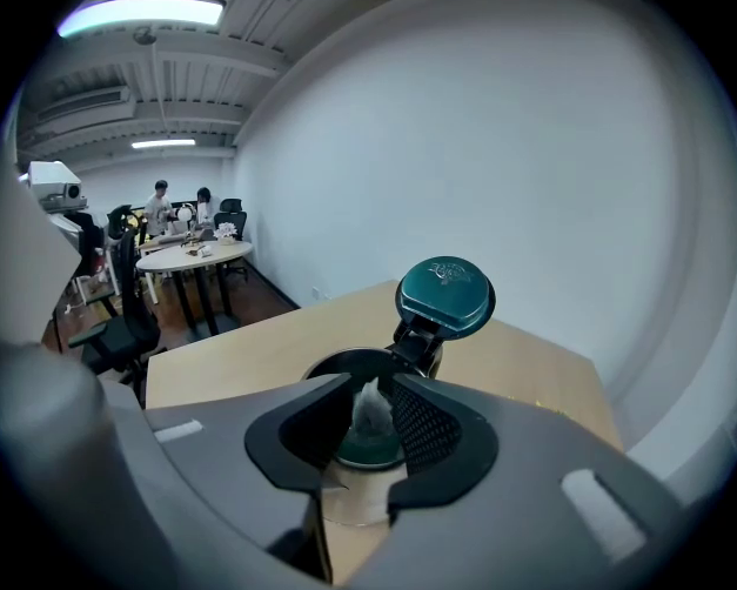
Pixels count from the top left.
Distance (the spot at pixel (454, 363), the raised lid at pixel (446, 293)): 0.352 metres
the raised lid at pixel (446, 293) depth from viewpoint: 0.145 metres
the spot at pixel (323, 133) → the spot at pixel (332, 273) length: 1.088 metres
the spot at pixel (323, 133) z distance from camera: 1.023 metres
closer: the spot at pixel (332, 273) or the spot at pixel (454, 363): The spot at pixel (454, 363)
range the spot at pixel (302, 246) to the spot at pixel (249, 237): 1.999 metres
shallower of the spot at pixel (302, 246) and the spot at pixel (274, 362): The spot at pixel (274, 362)
